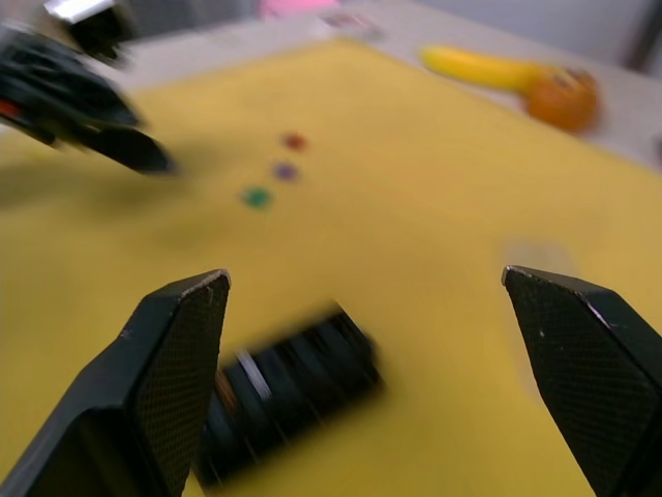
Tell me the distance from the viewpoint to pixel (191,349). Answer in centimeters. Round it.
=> 8
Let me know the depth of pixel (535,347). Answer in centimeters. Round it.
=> 9
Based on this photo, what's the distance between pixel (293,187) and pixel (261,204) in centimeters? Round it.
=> 3
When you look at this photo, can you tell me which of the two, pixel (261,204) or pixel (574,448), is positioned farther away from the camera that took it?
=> pixel (261,204)
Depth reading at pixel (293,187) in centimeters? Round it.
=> 33
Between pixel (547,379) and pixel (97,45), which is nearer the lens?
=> pixel (547,379)
